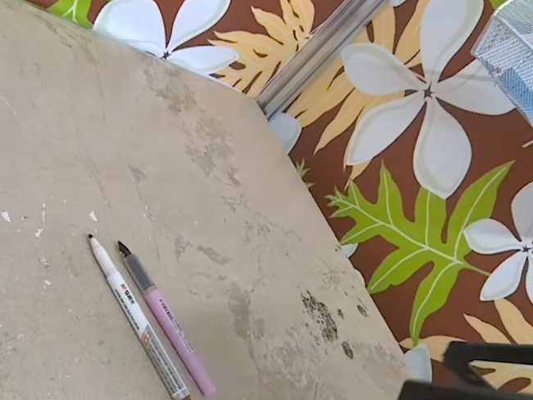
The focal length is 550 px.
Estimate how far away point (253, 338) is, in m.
0.467
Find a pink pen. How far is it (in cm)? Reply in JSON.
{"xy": [130, 259], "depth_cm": 39.7}
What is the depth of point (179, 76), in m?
0.653
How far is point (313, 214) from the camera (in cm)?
71.5
